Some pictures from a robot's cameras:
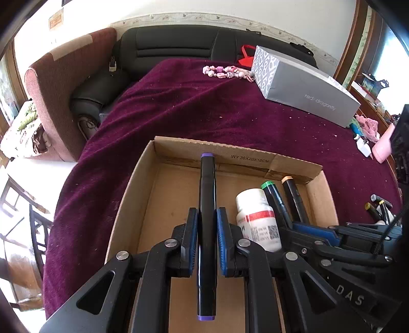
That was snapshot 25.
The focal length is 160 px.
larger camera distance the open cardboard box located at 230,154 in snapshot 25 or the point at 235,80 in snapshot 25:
The point at 235,80 in snapshot 25
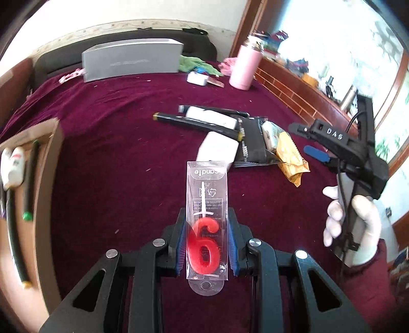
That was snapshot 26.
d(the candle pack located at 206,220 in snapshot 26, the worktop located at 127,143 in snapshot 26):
0.161m
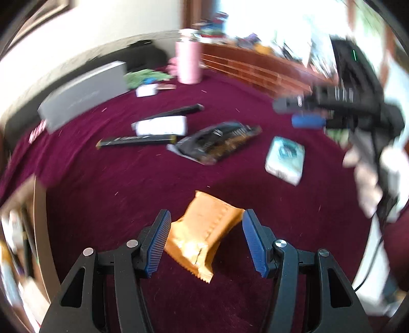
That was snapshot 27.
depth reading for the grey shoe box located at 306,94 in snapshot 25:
0.252m
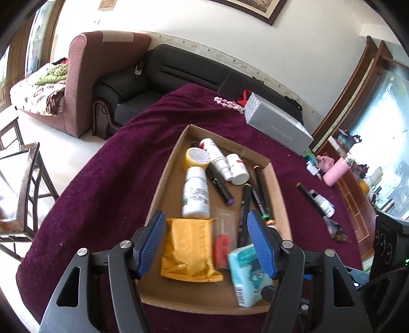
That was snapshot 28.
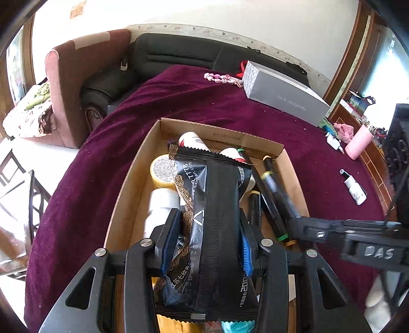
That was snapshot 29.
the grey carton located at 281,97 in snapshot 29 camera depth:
0.376m
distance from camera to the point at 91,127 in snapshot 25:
0.825m
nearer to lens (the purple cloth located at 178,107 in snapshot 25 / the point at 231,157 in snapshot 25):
The point at 231,157 in snapshot 25
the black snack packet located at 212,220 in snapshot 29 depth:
0.086m
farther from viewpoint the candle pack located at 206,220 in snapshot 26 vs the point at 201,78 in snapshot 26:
The point at 201,78 in snapshot 26
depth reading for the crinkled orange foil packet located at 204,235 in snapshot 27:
0.122m
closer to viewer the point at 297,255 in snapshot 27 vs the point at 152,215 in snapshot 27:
The point at 297,255 in snapshot 27
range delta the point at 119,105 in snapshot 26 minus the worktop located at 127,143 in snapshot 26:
0.047m
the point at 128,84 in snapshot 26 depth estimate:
0.303m
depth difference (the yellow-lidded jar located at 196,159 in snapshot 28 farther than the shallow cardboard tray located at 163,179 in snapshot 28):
0.045m
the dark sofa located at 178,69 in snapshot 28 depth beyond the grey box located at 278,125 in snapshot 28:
0.703m
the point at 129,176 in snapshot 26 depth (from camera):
0.166m
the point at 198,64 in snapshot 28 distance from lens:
1.202m
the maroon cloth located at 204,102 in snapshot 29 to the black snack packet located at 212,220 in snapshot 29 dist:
0.302m
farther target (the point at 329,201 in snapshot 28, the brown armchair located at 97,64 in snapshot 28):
The brown armchair located at 97,64 in snapshot 28
